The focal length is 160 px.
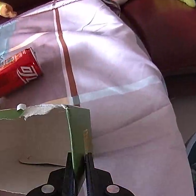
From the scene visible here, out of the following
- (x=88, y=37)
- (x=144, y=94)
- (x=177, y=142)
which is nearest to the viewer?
(x=177, y=142)

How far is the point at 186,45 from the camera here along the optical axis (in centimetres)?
45.6

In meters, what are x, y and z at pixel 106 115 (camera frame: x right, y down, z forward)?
(0.012, 0.023, 0.216)

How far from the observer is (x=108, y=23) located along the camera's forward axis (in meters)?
0.321

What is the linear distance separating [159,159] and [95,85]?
14.1cm

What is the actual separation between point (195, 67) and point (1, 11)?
81.2cm

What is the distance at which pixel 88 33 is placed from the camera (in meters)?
0.301

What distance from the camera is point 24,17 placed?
1.468 feet

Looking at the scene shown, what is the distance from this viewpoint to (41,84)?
26.3 centimetres

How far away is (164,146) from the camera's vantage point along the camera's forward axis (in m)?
0.178

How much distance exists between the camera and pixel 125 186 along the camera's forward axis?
0.522ft

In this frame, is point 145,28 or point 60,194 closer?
point 60,194

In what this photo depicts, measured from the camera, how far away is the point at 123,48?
0.266m

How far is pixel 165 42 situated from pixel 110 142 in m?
0.403

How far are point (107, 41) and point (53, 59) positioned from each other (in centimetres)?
10.8

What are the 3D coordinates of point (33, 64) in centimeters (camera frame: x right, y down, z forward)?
(-10.1, -5.6, 24.0)

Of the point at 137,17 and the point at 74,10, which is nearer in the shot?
the point at 74,10

